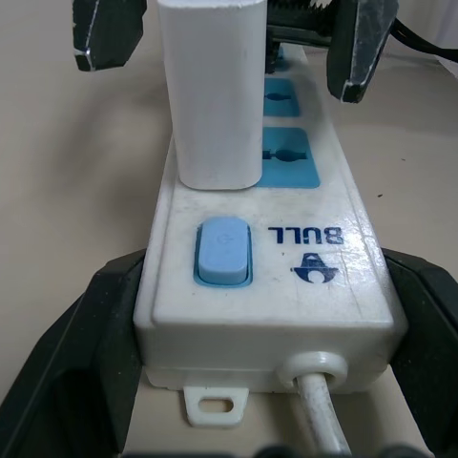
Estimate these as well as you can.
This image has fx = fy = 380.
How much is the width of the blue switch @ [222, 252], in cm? Around 1.2cm, I'd say.
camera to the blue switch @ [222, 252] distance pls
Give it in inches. It's about 3.3in away.
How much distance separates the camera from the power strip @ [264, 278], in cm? I'd estimate 8.4cm.
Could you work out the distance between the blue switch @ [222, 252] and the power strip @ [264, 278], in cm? It's about 1.1cm.
